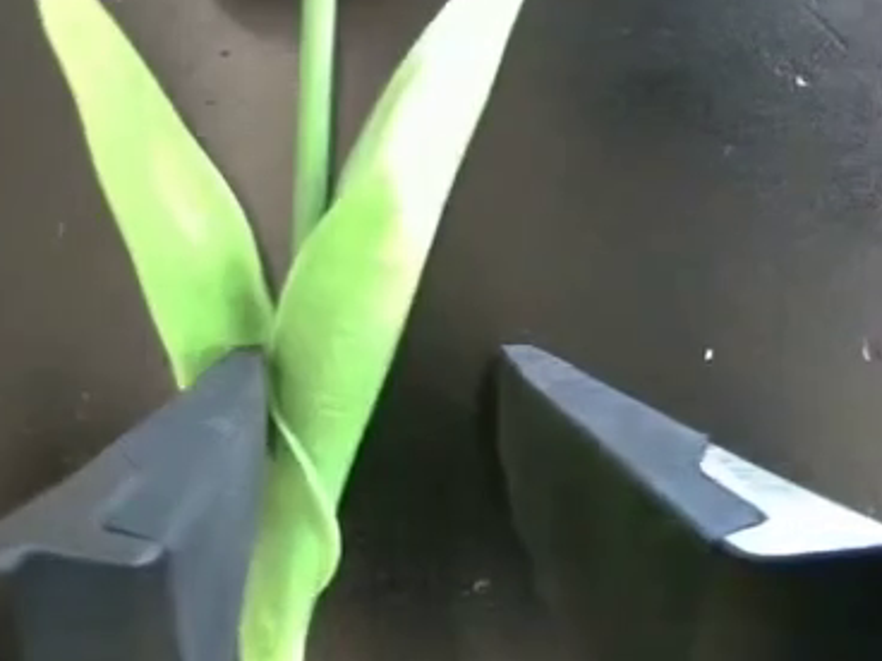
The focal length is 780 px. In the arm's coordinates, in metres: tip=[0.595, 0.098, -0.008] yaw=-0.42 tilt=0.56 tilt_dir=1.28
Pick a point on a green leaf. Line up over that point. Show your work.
Green leaf: pixel (310, 381)
Going straight down, the gripper lands at: (401, 385)
Offset right in the picture: about -0.011 m
Offset up in the picture: about 0.000 m
Picture right, in the arm's axes = (cos(yaw), sin(yaw)) = (cos(-0.42), sin(-0.42)) = (0.913, -0.408)
Picture up, in the arm's axes = (-sin(yaw), cos(yaw)) = (0.408, 0.913)
Move = offset right * picture right + offset up * picture up = -0.011 * (0.913, -0.408) + 0.000 * (0.408, 0.913) = (-0.010, 0.004) m
Target = tip + move = (0.595, 0.098) + (-0.010, 0.004) = (0.585, 0.102) m
Distance to move = sqrt((-0.010)^2 + 0.004^2) = 0.011 m
Already lined up (within 0.02 m)? 0.011 < 0.02, so yes
